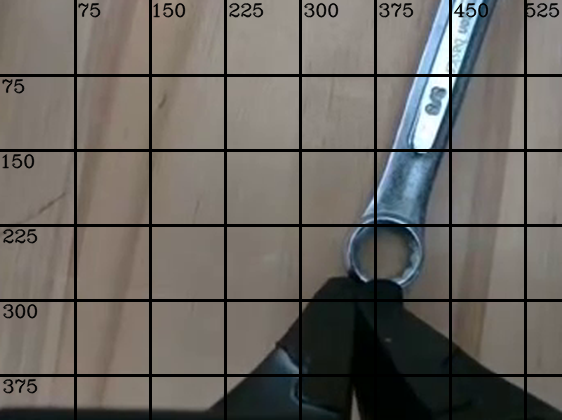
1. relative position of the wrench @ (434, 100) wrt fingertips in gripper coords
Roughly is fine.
Right: 1 cm / up: 4 cm / forward: 0 cm
